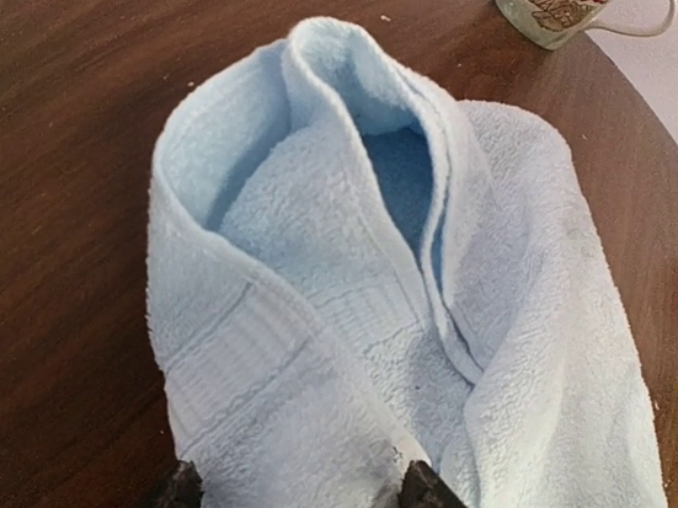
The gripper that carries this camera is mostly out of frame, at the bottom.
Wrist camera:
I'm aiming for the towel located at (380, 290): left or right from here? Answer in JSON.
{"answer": "right"}

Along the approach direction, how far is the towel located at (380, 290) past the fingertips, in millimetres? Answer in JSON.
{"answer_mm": 51}

